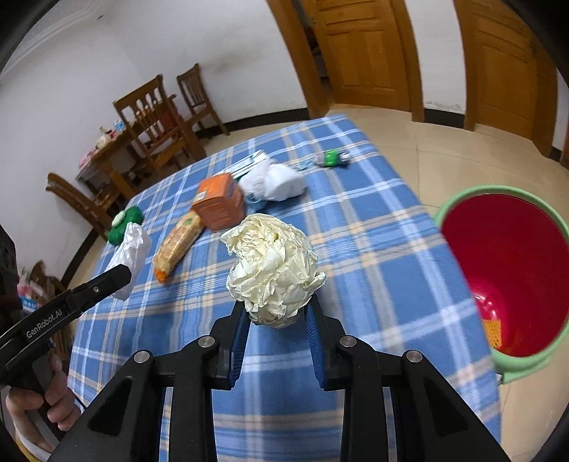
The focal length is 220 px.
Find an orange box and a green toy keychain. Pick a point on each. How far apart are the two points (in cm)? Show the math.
Orange box: pixel (218, 203), depth ≈ 22.4 cm
Green toy keychain: pixel (133, 214), depth ≈ 35.9 cm
Difference across the image ≈ 22.0 cm
Depth difference = 35.9 - 22.4 = 13.5 cm
Total distance = sqrt(difference across the image^2 + depth difference^2) = sqrt(22.0^2 + 13.5^2) = 25.8 cm
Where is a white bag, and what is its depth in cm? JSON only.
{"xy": [131, 254], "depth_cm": 16.6}
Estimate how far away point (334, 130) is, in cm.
33.3
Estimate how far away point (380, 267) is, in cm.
16.3
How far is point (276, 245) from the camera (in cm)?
11.1
